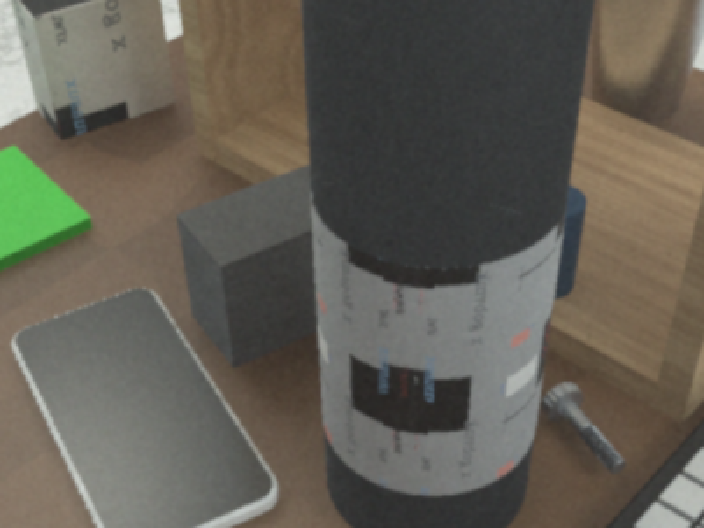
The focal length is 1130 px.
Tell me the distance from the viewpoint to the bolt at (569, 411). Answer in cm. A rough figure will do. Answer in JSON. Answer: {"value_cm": 50}
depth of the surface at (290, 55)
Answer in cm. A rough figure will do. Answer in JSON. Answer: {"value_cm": 69}
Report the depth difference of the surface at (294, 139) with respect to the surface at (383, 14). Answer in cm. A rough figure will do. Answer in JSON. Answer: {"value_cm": 35}
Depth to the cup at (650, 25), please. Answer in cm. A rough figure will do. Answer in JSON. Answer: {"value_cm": 65}
